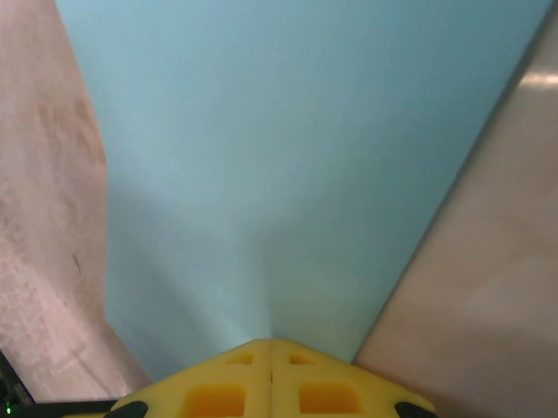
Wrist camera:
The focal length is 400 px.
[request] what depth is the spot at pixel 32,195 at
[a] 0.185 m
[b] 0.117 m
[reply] a
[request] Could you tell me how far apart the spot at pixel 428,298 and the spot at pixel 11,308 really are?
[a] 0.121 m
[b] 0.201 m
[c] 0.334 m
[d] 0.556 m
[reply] c
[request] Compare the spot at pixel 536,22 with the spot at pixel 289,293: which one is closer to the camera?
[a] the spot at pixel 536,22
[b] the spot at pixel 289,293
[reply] a
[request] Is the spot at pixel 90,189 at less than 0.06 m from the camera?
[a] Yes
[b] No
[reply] b
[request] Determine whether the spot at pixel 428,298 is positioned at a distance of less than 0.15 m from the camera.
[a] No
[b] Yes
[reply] b
